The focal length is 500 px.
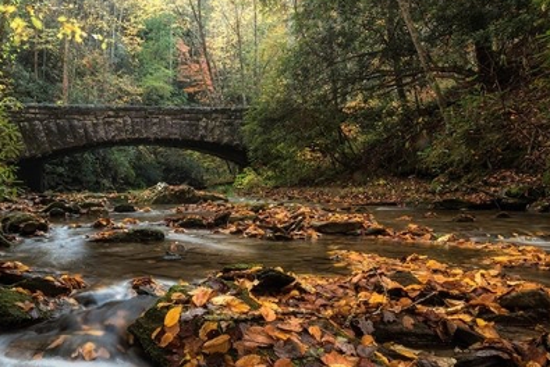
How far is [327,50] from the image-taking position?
1599 cm

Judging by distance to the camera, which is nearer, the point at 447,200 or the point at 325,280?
the point at 325,280

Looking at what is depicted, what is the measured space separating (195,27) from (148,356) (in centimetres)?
3497

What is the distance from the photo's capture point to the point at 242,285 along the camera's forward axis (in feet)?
11.7

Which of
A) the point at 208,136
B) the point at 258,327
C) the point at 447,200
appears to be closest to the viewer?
the point at 258,327

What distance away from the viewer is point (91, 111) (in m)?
18.1

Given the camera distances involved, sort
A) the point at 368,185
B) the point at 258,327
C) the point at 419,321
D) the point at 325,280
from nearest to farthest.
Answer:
the point at 258,327 < the point at 419,321 < the point at 325,280 < the point at 368,185

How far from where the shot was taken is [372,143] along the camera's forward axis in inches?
646

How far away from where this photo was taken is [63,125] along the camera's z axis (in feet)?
57.9

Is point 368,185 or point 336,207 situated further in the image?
point 368,185

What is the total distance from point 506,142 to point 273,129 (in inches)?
313

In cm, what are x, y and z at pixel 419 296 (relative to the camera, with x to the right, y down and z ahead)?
(96, 78, 354)

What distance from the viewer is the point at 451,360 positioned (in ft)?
8.77

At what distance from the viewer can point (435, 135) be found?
46.0 ft

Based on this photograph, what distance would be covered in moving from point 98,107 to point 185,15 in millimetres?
17703

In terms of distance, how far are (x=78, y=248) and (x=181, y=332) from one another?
13.2 feet

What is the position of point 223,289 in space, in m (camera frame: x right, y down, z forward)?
(-0.35, 0.71, 3.25)

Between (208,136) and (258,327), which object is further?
(208,136)

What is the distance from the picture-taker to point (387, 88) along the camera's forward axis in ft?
53.4

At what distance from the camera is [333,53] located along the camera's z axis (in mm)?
15957

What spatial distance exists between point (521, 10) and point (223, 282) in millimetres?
11148

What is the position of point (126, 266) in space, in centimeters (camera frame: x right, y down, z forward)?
(-156, 87, 497)

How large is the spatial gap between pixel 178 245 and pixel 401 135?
35.1 feet
